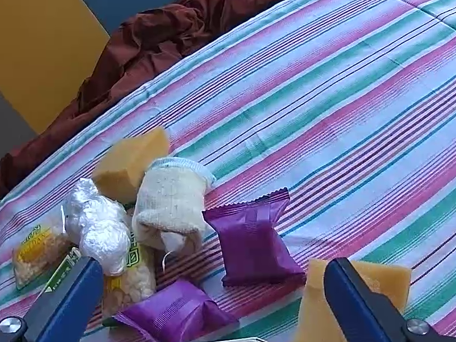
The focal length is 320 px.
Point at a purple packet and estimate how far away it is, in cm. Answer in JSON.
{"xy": [255, 254], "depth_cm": 18.8}
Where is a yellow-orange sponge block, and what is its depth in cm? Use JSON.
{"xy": [117, 175], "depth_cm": 26.9}
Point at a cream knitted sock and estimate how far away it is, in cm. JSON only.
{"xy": [168, 221], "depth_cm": 22.3}
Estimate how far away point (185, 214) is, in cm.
22.7
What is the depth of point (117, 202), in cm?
26.6
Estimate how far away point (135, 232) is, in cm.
24.0
